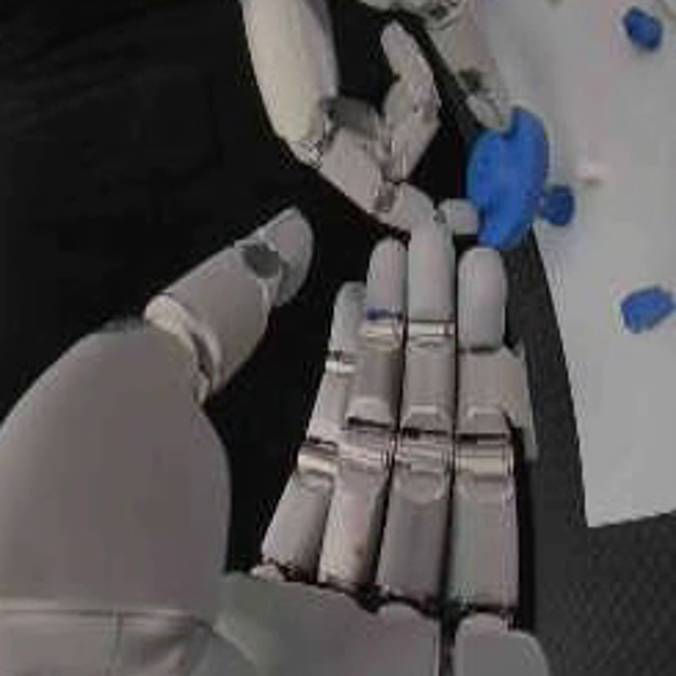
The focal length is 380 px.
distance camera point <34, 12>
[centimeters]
86.2
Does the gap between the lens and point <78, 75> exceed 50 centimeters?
yes
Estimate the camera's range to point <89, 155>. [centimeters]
79.3
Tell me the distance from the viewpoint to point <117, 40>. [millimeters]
992
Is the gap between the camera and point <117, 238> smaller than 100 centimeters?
yes
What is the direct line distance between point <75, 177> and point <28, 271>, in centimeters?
24.2
